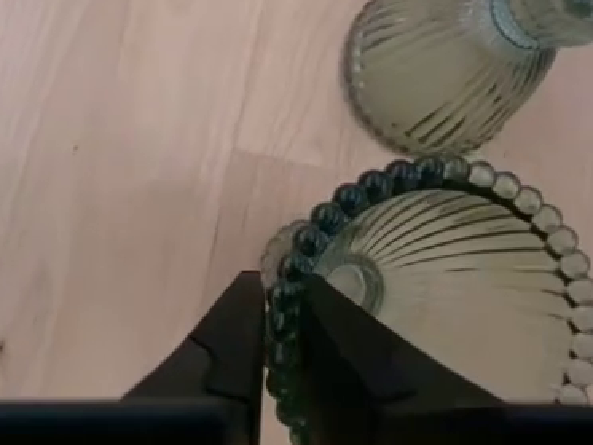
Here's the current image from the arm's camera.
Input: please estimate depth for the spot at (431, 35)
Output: 17.3 cm
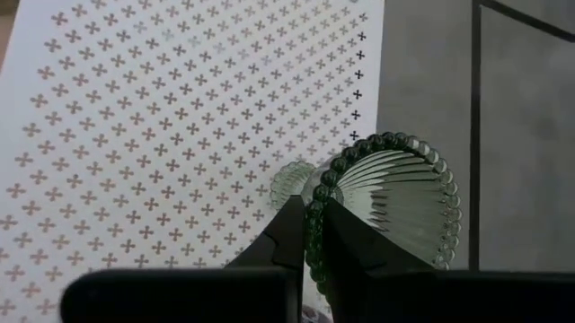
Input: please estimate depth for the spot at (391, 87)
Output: 140.1 cm
